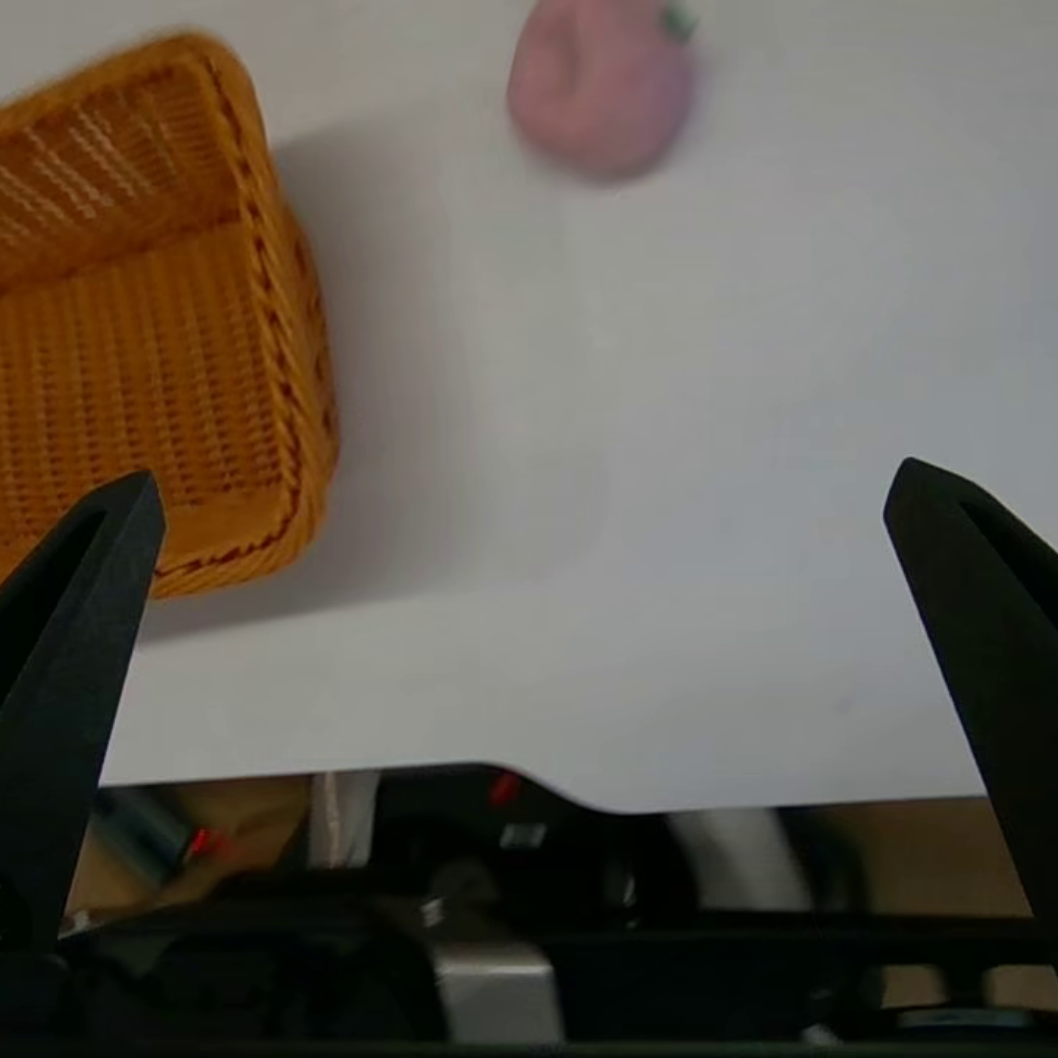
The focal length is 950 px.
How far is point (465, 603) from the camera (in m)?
0.41
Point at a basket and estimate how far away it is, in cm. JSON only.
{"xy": [37, 354], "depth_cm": 48.4}
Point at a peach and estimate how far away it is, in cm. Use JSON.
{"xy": [603, 81], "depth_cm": 35.1}
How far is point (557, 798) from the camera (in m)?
0.40
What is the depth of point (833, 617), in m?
0.36
